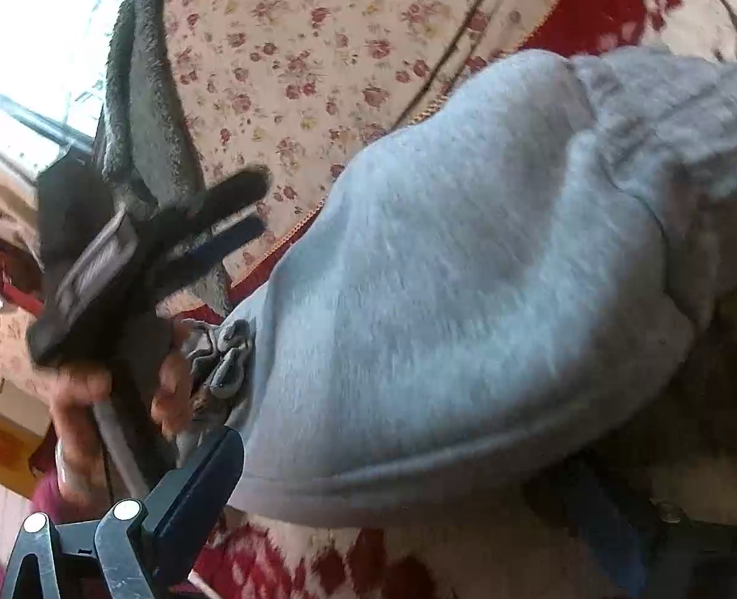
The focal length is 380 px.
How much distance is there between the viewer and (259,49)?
439mm

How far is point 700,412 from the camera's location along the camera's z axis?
7.3 cm

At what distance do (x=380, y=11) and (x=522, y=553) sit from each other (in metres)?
0.489

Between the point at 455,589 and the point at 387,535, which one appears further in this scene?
the point at 387,535

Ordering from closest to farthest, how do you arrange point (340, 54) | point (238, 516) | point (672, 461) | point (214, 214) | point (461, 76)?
point (672, 461), point (214, 214), point (238, 516), point (461, 76), point (340, 54)

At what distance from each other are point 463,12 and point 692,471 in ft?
1.377

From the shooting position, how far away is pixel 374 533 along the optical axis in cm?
14.6

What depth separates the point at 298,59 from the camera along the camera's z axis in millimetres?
428

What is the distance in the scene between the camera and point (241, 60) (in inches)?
18.08

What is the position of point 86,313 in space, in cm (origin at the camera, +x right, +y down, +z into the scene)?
(-13.7, 0.4, 14.7)

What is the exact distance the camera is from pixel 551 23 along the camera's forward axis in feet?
0.845

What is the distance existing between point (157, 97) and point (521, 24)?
575 mm

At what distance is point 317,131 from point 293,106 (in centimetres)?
5.7

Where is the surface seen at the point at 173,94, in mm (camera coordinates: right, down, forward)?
(-347, -361, 533)

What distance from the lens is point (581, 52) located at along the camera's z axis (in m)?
0.235

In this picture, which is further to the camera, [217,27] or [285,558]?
[217,27]

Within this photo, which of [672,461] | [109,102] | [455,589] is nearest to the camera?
[672,461]

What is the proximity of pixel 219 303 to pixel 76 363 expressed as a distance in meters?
0.587

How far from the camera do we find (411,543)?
0.129m

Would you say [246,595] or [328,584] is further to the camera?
[246,595]

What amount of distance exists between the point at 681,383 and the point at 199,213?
0.195 meters

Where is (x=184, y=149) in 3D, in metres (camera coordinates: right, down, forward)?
(-0.336, -0.272, 0.592)

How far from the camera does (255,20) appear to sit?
0.414 meters
